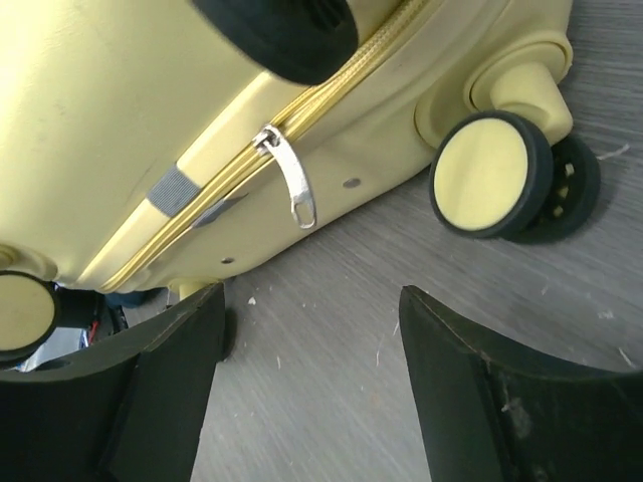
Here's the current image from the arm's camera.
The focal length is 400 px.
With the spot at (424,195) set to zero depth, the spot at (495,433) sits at -17.3 cm.
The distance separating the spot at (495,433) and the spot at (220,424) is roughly 32.4 cm.
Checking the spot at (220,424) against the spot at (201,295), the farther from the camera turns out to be the spot at (220,424).
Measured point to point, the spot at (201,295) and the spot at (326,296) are 16.4 cm apart.
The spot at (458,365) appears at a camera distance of 8.7 cm.
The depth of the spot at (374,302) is 25.3 cm.
